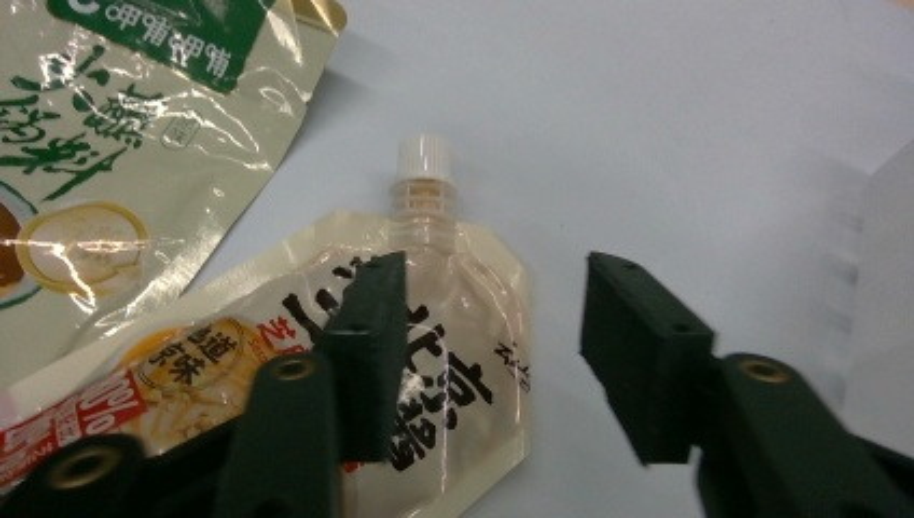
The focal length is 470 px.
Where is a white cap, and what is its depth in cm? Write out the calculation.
Pixel: (423, 147)
Edge pixels: (399, 158), (449, 158)
Span in pixels = 449 - 399 = 50 px
Actual span ≈ 1.8 cm
Depth = focal length * actual span / span in pixels = 470 * 1.8 / 50 = 16.9 cm
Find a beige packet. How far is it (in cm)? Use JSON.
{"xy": [458, 441], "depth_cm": 13.0}
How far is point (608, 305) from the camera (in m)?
0.086
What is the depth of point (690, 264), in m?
0.170
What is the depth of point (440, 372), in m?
0.137
